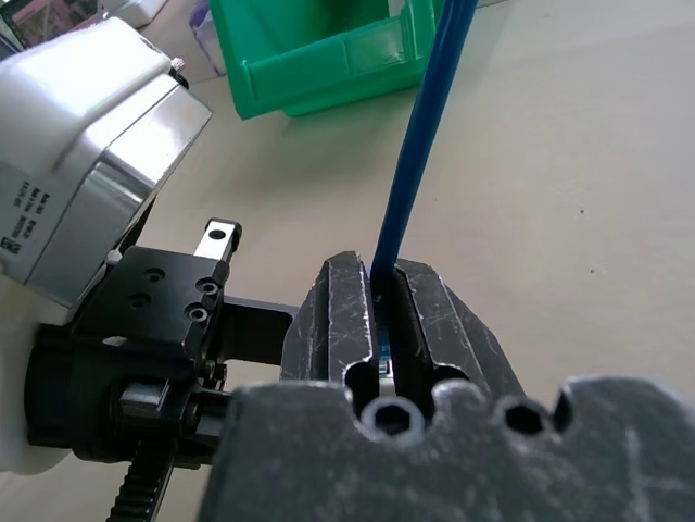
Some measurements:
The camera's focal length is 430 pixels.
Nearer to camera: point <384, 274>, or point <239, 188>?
Point <384, 274>
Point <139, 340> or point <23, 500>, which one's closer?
Point <139, 340>
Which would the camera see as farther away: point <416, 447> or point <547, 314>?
Point <547, 314>
